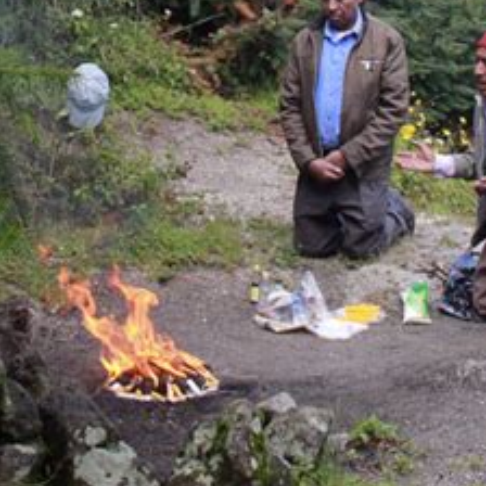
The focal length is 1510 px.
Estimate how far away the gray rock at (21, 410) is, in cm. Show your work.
Endpoints: (15, 380), (15, 441)
Real size: about 22.4 cm
Apparent size = 441 - 380 = 61 px
Depth = focal length * real size / apparent size = 1510 * 22.4 / 61 = 554.5 cm
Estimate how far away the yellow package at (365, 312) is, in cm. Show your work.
Endpoints: (342, 313), (384, 313)
Real size: about 24.6 cm
Apparent size = 384 - 342 = 42 px
Depth = focal length * real size / apparent size = 1510 * 24.6 / 42 = 884.4 cm
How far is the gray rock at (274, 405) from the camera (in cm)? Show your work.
Endpoints: (260, 411), (293, 397)
Real size: about 13.9 cm
Apparent size = sqrt((293 - 260)^2 + (411 - 397)^2) = 36 px
Depth = focal length * real size / apparent size = 1510 * 13.9 / 36 = 583.0 cm
